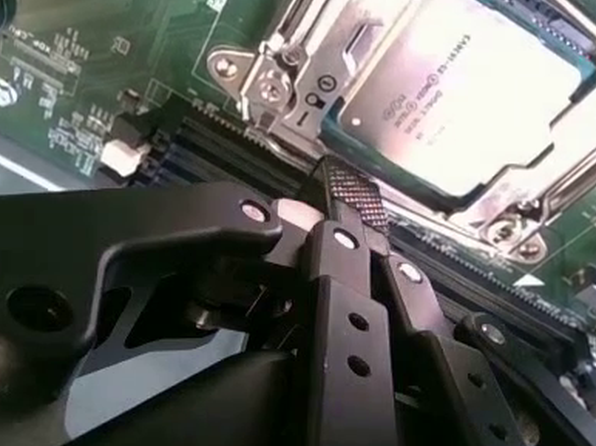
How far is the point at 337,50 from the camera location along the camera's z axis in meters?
0.13

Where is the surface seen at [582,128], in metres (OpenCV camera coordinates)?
(0.062, -0.021, 0.131)

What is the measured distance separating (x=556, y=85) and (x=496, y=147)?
0.063 ft

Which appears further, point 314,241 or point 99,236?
point 314,241

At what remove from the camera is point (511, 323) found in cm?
17.9

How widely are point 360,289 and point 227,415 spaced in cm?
4.0

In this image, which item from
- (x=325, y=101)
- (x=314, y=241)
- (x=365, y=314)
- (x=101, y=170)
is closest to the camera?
(x=365, y=314)

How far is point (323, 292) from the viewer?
9.6 centimetres

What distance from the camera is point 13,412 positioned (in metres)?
0.07

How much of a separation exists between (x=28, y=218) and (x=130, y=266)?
16 millimetres

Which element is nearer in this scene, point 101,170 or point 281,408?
point 281,408

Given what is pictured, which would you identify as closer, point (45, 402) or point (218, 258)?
point (45, 402)

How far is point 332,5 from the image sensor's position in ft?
0.41

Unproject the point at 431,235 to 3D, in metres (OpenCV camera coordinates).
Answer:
(0.037, 0.003, 0.169)

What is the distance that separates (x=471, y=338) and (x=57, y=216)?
0.249 feet

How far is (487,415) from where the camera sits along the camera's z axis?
8.5cm

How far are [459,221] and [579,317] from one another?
0.06 m

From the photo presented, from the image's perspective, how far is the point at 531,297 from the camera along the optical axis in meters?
0.18

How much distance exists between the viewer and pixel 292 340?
0.321ft

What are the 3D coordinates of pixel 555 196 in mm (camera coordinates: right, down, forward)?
(63, -6, 147)

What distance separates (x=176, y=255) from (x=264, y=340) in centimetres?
2.4

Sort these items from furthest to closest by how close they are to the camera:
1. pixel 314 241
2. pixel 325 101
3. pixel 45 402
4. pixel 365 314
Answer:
pixel 325 101
pixel 314 241
pixel 365 314
pixel 45 402

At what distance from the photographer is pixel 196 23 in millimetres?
144
